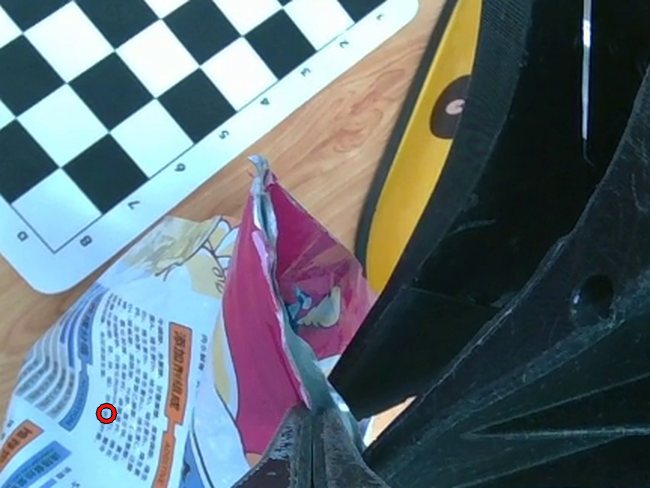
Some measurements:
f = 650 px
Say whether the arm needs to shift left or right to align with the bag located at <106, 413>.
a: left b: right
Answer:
a: left
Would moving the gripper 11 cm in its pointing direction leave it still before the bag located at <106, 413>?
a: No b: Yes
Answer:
a: No
